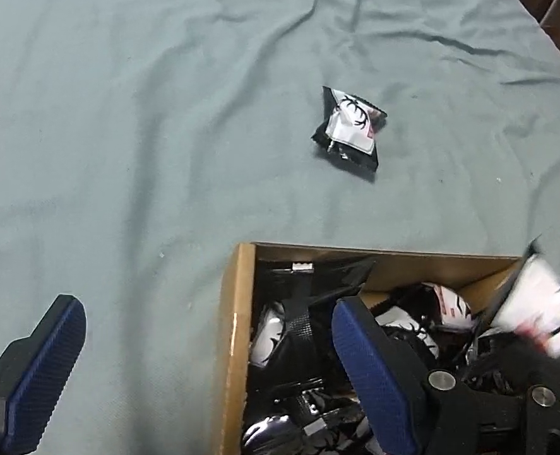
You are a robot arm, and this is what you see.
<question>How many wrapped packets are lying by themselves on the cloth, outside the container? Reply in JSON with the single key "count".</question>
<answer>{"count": 1}</answer>
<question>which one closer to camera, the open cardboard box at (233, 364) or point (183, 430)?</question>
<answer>The open cardboard box at (233, 364)</answer>
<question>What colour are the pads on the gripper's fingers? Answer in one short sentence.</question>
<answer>The pads on the gripper's fingers are dark blue.</answer>
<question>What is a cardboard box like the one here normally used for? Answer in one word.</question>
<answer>Storage</answer>
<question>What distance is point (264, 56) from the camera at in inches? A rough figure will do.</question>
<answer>13 inches</answer>
